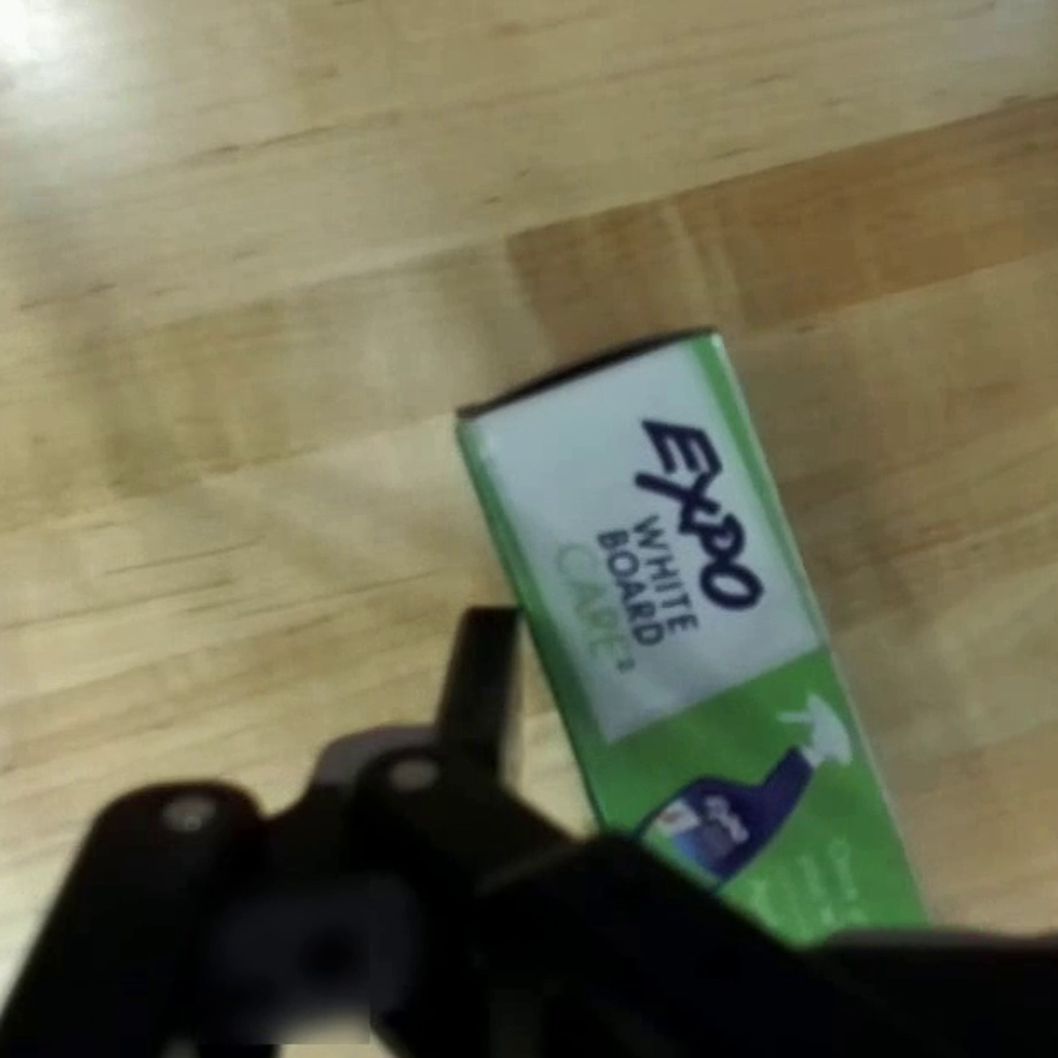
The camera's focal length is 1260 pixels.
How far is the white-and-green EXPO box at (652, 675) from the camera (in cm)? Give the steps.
True size ≈ 3.4 cm
Endpoints: (561, 708), (822, 616)
Size in pixels = √((822 - 561)² + (708 - 616)²) = 277 px
Distance from the camera = focal length × true size / size in pixels = 1260 × 3.4 / 277 = 15.5 cm
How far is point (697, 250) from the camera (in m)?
0.217
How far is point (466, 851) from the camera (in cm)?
10.3
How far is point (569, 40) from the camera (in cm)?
21.5
